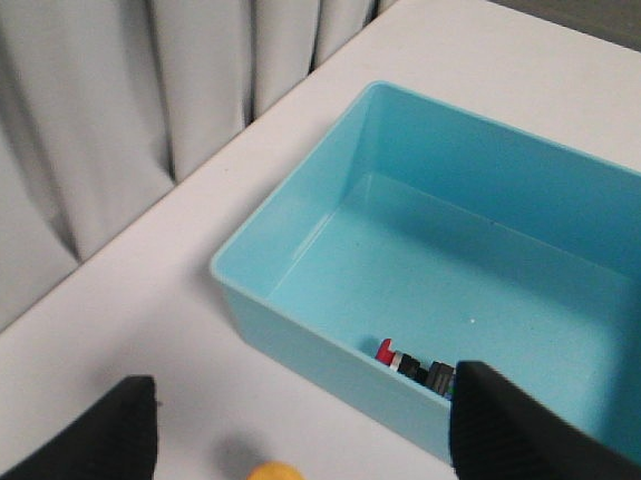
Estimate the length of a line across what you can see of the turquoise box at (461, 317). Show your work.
True size: about 24.8 cm
Edge pixels: (416, 443), (527, 134)
Size in pixels = sqrt((527 - 416)^2 + (443 - 134)^2) = 328 px
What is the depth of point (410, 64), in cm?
64.7
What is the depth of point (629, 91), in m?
0.622
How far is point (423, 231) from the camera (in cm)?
49.3
